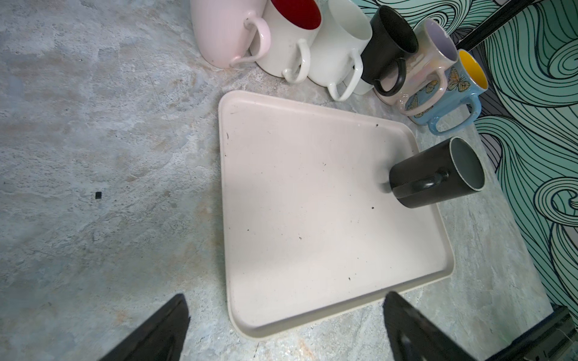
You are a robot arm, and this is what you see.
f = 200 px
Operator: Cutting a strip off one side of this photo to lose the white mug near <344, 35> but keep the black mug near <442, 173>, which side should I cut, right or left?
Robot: Left.
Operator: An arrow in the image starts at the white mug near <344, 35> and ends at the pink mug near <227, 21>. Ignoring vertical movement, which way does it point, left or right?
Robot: Left.
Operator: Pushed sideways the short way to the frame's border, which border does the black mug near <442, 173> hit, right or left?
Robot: Right.
